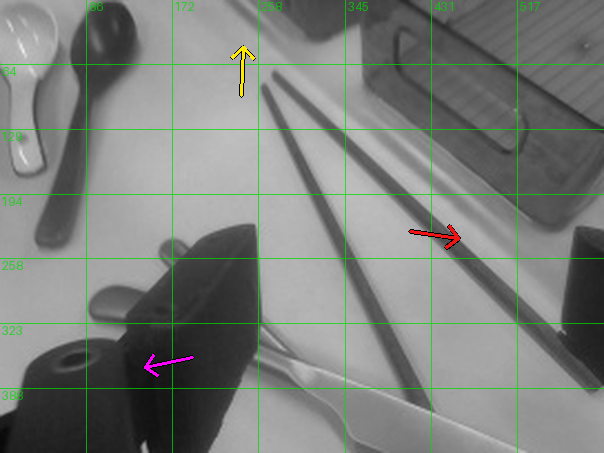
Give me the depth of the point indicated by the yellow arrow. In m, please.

About 0.33 m.

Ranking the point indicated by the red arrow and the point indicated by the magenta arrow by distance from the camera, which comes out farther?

The point indicated by the red arrow.

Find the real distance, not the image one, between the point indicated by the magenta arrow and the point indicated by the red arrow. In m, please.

About 0.19 m.

